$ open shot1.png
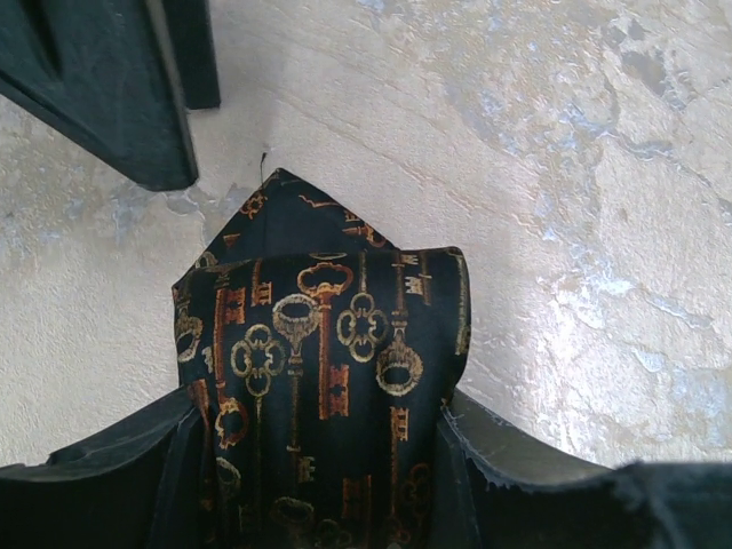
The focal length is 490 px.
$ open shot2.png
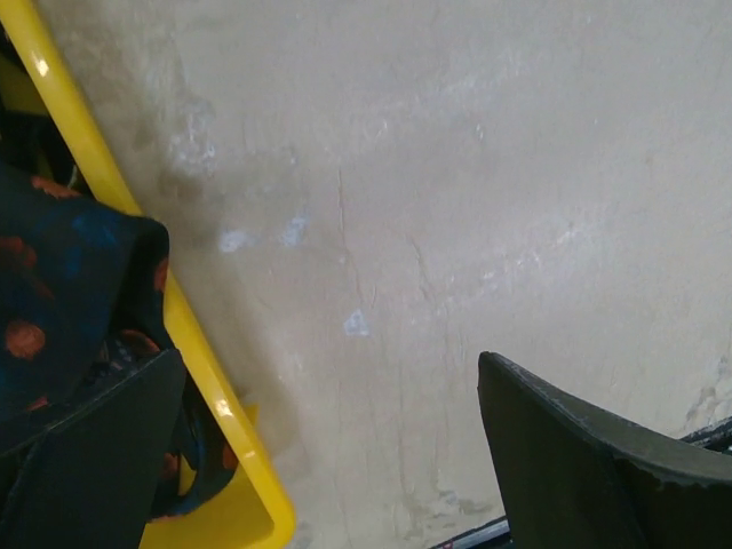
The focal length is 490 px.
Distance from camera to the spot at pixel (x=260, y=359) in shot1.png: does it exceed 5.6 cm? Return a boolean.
true
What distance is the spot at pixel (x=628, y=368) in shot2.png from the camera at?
About 34.6 cm from the camera.
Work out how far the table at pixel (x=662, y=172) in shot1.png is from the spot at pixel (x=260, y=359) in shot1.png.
I get 16.3 cm.
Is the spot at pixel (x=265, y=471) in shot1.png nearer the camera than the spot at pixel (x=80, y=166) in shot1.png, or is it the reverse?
Going with the spot at pixel (x=265, y=471) in shot1.png.
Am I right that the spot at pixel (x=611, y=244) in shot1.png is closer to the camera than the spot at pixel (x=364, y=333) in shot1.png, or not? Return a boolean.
false
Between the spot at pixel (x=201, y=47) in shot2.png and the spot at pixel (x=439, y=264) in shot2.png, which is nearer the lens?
The nearer one is the spot at pixel (x=201, y=47) in shot2.png.
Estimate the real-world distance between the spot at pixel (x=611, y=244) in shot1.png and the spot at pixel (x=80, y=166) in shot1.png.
19.8 cm
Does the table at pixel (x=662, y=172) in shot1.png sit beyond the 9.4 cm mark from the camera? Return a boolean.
true
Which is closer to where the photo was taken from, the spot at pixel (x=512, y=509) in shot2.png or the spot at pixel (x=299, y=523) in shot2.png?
The spot at pixel (x=512, y=509) in shot2.png, I think.
